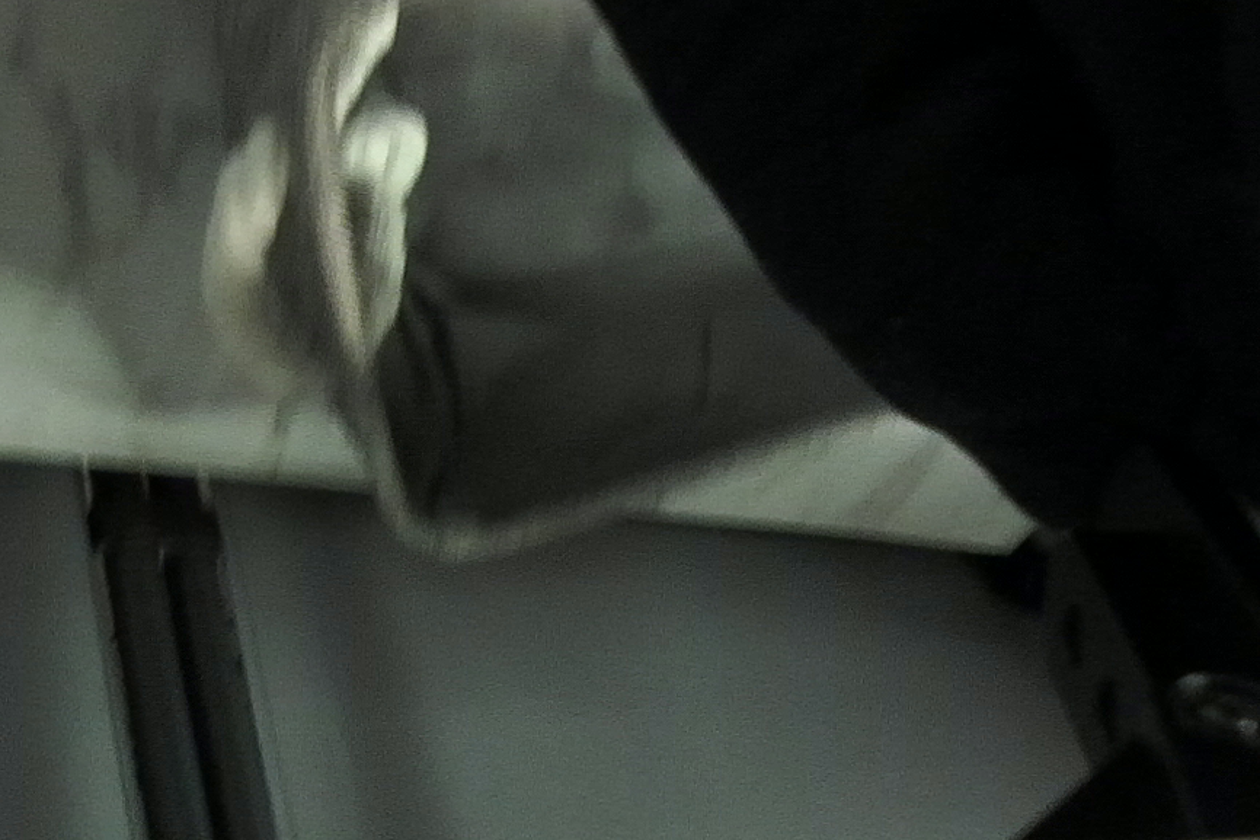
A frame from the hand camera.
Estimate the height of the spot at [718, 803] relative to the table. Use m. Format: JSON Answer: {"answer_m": 0.136}
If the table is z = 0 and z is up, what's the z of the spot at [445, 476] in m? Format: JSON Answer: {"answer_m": 0.101}
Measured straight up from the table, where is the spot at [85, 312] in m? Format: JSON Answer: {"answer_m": 0.000}
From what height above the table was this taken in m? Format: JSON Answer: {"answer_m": 0.365}
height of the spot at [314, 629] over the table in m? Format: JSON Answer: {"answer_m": 0.054}
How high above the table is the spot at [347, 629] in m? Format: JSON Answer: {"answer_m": 0.054}
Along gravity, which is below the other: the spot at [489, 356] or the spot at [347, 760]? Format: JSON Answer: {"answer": "spot at [489, 356]"}
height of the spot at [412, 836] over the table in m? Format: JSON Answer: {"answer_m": 0.140}
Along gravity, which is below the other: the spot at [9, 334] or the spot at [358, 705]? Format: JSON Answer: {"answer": "spot at [9, 334]"}
